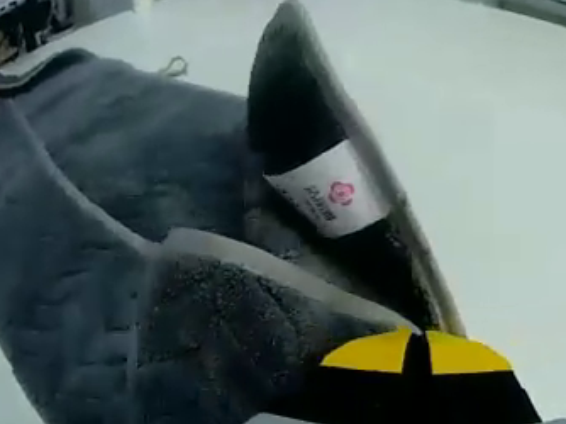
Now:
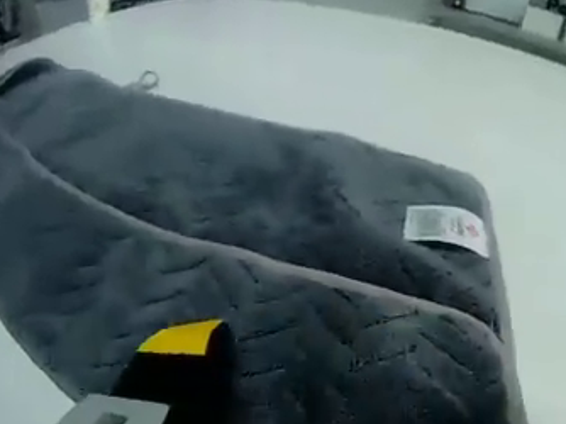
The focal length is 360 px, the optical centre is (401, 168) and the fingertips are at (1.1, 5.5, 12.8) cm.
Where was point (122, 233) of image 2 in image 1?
[104, 233]
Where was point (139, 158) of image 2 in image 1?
[144, 147]
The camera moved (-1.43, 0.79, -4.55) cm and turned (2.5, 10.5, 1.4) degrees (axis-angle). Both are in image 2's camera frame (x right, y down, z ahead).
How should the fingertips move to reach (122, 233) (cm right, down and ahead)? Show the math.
Same point in image 1: (104, 233)
Lens distortion: too large to triangulate
Estimated depth ≈ 14.3 cm
Right of the camera ≈ -14.5 cm
Down from the camera ≈ 3.4 cm
Offset = (right, down, depth) - fingertips = (-14.5, 3.4, 14.3) - (1.1, 5.5, 12.8) = (-15.6, -2.1, 1.5) cm
Would closing now pinch that exact spot? no
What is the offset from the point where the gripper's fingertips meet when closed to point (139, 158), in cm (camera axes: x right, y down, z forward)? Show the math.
Same point in image 1: (144, 147)
Lens distortion: significant, but it mostly cancels in the depth
Without the rotation = (144, 147) rotated by (-2.5, -10.5, -1.4) degrees = (28, 169)
Parallax in x = 28 - 139 = -111 px
Pixels from centre = 28 - 401 = -373 px
Depth = (focal length · move right - pixels from centre · move ahead) / parallax = (360 · (-1.43) - (-373) · (-4.55)) / (-111) = (-514.8 - 1697.15) / (-111) = -2211.95 / (-111) = 19.9 cm
Right of the camera ≈ -18.0 cm
Down from the camera ≈ -0.7 cm
Offset = (right, down, depth) - fingertips = (-18.0, -0.7, 19.9) - (1.1, 5.5, 12.8) = (-19.1, -6.2, 7.1) cm
Would closing now pinch that exact spot? no
